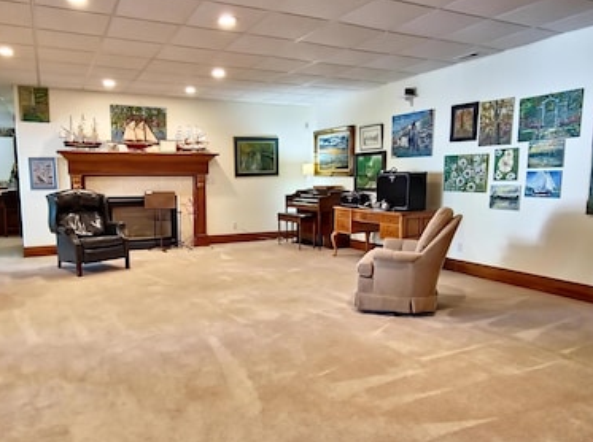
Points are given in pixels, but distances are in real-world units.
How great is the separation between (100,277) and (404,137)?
4672 millimetres

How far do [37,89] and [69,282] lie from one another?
341cm

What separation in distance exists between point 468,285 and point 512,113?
6.58 feet

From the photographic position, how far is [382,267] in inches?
174

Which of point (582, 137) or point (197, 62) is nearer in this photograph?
point (582, 137)

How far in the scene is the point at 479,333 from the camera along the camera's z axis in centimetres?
394

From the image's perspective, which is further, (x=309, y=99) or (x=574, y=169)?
(x=309, y=99)

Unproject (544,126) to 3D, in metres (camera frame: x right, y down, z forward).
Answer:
(2.60, -0.98, 5.40)

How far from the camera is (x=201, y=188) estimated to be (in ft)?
28.0

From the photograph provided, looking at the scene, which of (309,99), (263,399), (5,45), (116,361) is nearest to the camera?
(263,399)

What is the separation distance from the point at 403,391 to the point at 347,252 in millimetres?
5167

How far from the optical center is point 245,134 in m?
9.07

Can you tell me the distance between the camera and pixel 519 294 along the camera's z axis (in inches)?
207

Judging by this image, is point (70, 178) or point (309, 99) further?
point (309, 99)

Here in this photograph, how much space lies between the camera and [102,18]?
432 cm

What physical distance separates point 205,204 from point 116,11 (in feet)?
15.5

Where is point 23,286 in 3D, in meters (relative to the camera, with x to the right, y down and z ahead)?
(-3.16, 0.77, 5.29)

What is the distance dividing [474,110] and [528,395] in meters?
4.19

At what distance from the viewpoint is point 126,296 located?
16.1ft

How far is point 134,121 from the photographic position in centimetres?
790

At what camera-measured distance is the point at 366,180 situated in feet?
26.3

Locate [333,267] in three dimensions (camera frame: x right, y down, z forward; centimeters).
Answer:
(48, 66, 657)

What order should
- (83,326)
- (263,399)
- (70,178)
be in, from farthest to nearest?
(70,178) → (83,326) → (263,399)
